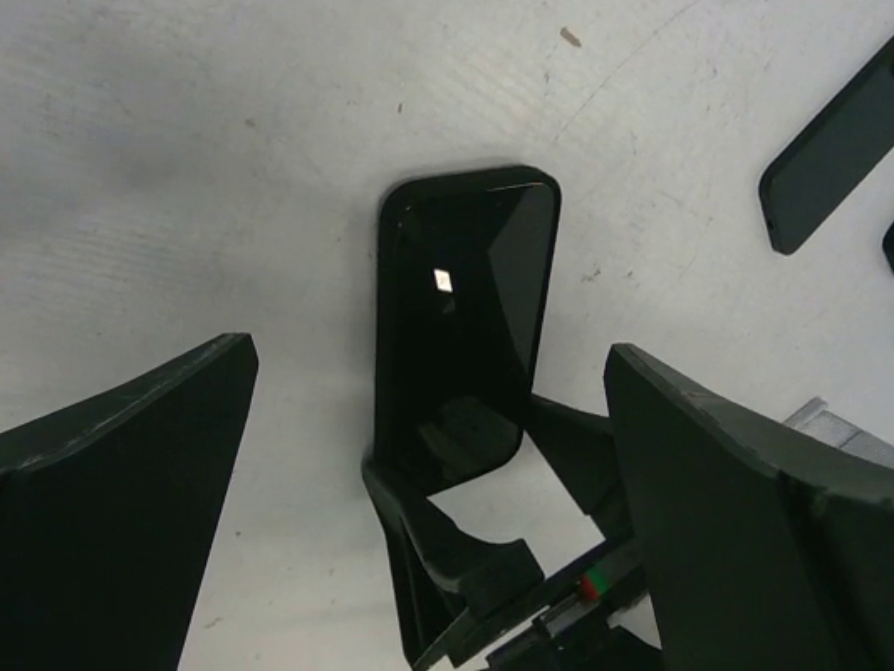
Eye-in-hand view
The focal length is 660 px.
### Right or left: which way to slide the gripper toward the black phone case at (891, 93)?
Right.

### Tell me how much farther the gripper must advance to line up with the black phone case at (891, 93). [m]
0.242 m.

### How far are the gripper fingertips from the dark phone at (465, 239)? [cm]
10.9 cm.

